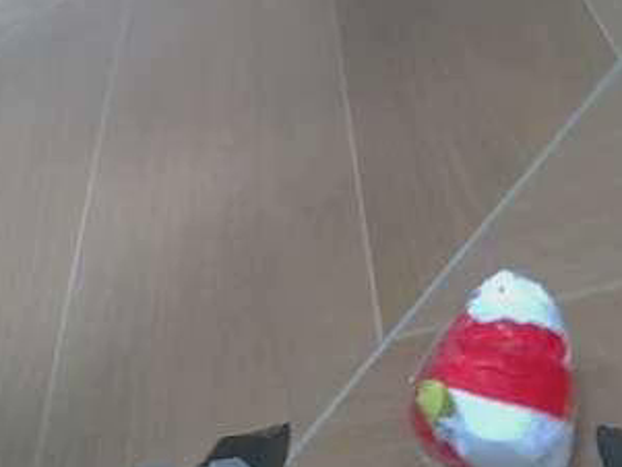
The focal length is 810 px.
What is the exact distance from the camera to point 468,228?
339mm

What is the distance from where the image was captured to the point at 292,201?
1.258ft

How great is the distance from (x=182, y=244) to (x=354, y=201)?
8.3 centimetres

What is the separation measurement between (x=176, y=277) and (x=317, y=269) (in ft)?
0.218

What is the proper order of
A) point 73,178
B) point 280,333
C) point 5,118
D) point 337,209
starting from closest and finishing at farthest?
point 280,333 → point 337,209 → point 73,178 → point 5,118

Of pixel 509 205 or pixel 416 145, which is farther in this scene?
pixel 416 145

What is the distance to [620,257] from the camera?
0.305m

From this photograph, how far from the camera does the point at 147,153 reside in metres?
0.443

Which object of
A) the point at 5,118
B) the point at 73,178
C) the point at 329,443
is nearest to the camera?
the point at 329,443

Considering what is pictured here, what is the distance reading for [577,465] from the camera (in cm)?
25.3

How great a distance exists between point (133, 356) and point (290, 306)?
6.9 cm

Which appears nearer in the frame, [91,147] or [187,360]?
[187,360]

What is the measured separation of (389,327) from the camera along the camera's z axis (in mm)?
316

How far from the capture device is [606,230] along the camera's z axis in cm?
31.6

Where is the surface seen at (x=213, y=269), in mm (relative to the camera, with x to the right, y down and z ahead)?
(-42, 16, 367)

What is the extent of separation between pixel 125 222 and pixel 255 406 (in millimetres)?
141

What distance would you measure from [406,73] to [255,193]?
106 millimetres

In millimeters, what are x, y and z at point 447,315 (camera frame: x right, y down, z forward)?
(54, 32, 311)

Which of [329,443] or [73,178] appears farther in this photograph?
[73,178]

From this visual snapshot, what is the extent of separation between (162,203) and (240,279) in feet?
0.248

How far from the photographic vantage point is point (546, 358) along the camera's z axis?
0.766ft

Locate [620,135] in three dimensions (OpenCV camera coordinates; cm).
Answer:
(14.0, -4.4, 35.1)

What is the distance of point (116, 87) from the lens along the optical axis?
501mm
